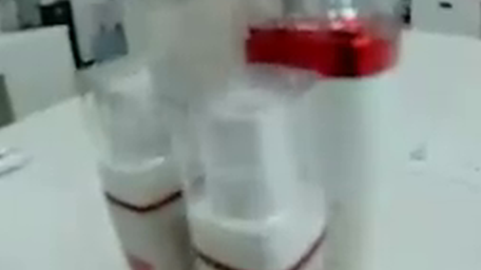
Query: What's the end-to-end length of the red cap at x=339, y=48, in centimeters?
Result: 3.6 cm
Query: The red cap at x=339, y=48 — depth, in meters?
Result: 0.082 m
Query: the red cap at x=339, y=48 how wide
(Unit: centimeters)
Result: 1.2 cm
